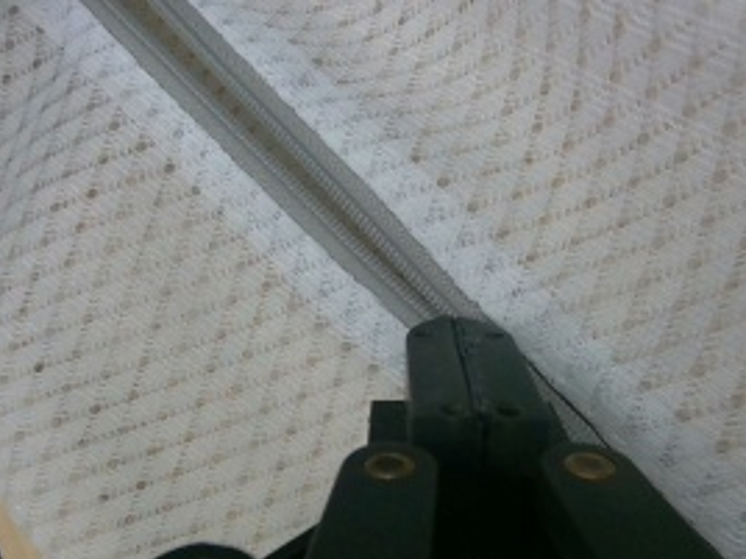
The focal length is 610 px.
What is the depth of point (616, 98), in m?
0.12
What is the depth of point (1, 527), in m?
0.14
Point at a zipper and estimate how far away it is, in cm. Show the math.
Position in the image: (274, 154)
Edges: (262, 187), (315, 133)
Apparent span = √((315 − 262)² + (187 − 133)²) = 76 px
Physical span ≈ 1.4 cm
Distance from the camera = focal length × physical span ÷ apparent span = 610 × 1.4 ÷ 76 = 11.2 cm
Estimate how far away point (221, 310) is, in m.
0.11
